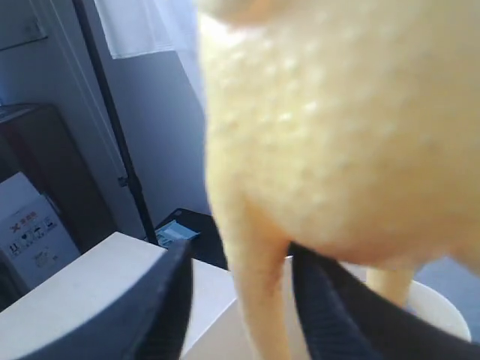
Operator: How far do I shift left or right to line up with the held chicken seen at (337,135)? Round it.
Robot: 2 centimeters right
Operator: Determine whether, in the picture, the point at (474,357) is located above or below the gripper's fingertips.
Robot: below
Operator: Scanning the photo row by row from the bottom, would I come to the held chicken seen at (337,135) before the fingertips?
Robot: no
